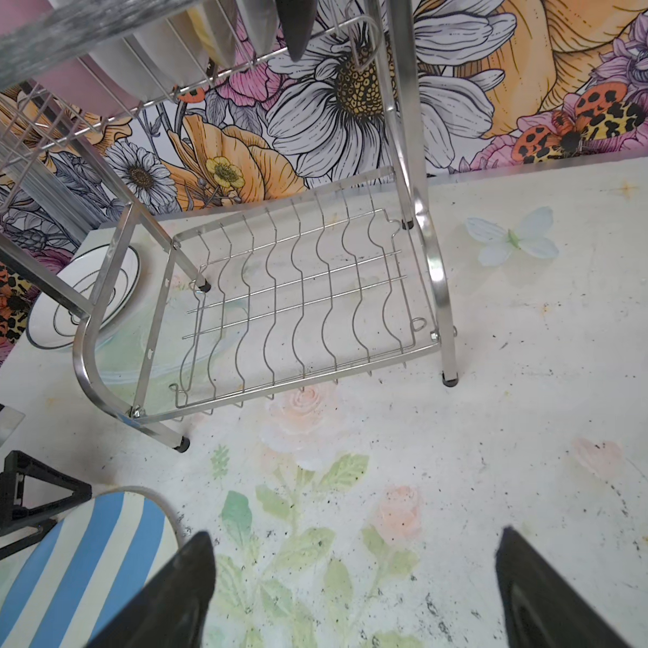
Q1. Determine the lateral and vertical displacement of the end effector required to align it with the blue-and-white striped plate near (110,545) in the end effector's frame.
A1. left by 251 millimeters, down by 252 millimeters

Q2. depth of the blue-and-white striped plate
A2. roughly 369 millimeters

